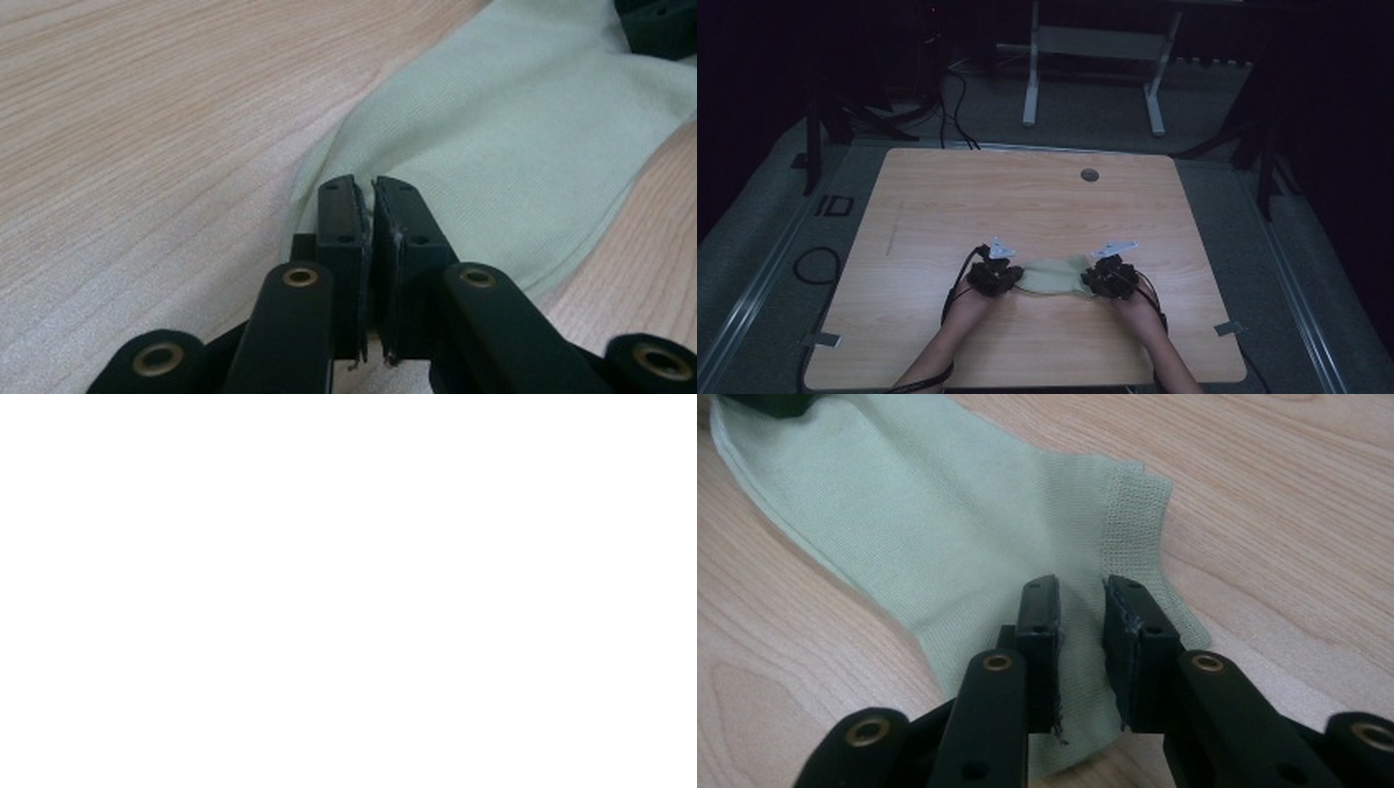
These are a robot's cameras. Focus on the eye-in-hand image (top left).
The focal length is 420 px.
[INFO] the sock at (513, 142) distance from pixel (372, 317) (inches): 3
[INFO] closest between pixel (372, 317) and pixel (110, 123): pixel (372, 317)
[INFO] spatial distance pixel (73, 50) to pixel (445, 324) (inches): 5
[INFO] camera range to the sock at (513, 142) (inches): 5
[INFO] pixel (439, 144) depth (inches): 5
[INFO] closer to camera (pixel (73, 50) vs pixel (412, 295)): pixel (412, 295)
